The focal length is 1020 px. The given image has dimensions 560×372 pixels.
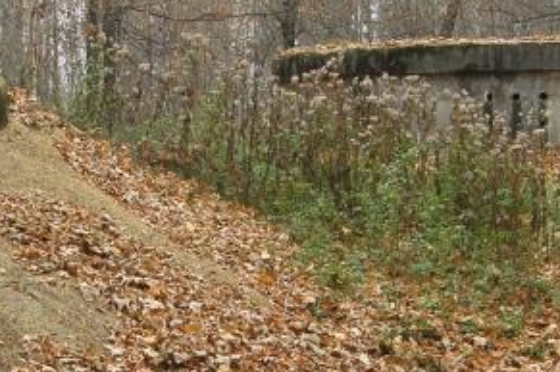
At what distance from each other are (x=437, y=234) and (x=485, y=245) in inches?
15.1

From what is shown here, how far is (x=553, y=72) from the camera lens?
13028 millimetres

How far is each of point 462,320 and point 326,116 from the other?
9.40 ft

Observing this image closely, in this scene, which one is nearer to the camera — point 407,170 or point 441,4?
point 407,170

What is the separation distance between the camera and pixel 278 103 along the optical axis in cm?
943

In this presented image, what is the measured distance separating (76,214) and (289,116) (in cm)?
337

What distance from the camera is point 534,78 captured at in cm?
1295

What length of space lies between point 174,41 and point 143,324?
11.5 metres

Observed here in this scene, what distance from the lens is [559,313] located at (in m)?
7.07

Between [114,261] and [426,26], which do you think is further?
[426,26]

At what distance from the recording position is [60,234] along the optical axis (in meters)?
6.13

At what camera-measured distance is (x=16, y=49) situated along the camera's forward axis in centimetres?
2325

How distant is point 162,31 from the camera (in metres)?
16.1

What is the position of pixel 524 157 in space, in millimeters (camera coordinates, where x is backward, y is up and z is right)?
(-8515, 239, 2010)

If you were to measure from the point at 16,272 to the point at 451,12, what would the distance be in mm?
15077

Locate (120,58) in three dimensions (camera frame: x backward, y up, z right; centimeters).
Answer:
(-1004, 126, -159)

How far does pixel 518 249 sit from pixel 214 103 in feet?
10.3

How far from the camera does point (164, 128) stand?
9582mm

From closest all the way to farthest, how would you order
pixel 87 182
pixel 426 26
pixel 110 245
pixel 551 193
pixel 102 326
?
pixel 102 326
pixel 110 245
pixel 87 182
pixel 551 193
pixel 426 26

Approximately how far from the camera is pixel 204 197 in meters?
8.70

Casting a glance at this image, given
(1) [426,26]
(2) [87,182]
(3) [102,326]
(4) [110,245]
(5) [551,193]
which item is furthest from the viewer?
(1) [426,26]

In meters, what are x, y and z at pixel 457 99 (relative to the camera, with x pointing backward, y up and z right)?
(-9.47, 0.80, 1.63)

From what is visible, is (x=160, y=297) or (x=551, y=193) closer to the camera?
(x=160, y=297)
